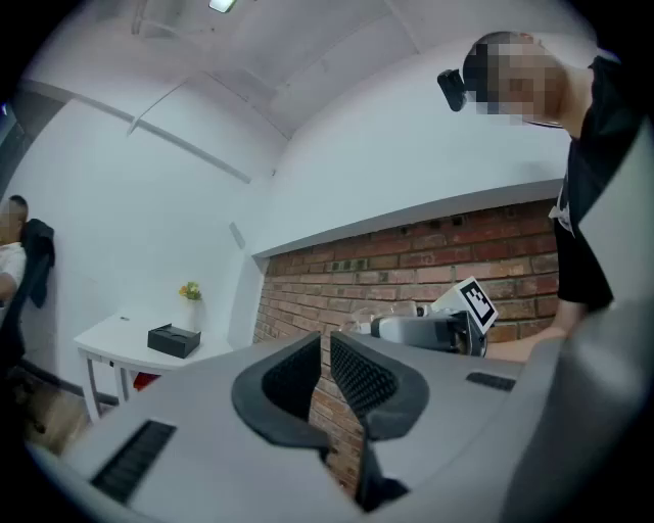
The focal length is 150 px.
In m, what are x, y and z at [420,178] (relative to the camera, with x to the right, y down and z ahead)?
(0.285, -0.250, 0.397)

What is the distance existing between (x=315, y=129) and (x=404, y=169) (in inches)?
49.16

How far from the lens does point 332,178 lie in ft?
2.325

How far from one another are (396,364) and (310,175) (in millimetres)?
1018

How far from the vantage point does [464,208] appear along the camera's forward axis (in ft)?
1.134

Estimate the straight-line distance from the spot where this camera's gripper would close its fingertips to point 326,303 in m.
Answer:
0.598

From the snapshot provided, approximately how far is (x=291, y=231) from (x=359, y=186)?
422mm

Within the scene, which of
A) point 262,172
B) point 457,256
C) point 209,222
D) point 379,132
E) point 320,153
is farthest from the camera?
point 262,172

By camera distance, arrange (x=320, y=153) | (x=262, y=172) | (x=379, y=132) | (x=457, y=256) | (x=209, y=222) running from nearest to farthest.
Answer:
(x=457, y=256) < (x=379, y=132) < (x=320, y=153) < (x=209, y=222) < (x=262, y=172)

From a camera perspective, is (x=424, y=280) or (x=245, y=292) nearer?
(x=424, y=280)

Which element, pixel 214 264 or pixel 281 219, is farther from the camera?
pixel 214 264

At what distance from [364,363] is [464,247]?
51.8cm

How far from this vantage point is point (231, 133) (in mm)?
1121

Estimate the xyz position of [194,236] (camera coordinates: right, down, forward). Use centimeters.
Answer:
(-100.8, -17.8, 95.9)

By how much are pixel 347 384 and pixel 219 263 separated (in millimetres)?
1333

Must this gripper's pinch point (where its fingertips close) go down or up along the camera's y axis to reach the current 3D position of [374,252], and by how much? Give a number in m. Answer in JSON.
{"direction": "up", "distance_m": 0.082}

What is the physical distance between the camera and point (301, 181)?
93.5cm

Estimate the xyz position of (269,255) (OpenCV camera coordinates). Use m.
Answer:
(-0.429, -0.029, 1.106)

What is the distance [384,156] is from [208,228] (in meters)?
1.291

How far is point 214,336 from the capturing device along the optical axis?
0.893 metres

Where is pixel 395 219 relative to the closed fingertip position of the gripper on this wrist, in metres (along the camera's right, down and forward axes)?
(0.216, -0.186, 0.359)

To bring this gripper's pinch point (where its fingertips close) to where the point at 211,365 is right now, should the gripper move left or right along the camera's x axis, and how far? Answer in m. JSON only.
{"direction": "left", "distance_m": 0.064}

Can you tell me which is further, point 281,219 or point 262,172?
point 262,172

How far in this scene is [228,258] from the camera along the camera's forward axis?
1145 mm

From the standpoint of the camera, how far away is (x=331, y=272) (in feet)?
2.385

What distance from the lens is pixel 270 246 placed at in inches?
36.93

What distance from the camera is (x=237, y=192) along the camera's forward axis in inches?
48.79
